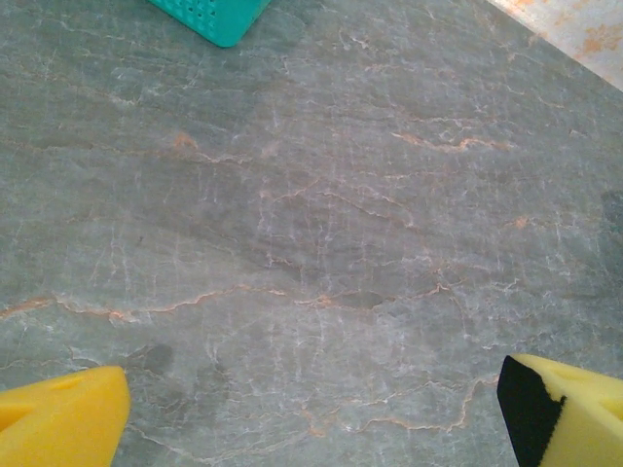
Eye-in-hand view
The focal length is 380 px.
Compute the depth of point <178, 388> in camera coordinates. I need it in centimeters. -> 26.7
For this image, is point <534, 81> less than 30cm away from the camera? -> no
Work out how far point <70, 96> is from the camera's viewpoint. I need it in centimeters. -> 29.9
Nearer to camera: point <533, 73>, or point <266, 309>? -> point <266, 309>
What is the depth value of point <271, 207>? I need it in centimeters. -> 33.4
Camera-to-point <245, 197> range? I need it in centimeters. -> 32.8
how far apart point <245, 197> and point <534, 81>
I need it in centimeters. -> 47.3
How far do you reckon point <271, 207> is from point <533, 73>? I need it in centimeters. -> 46.6
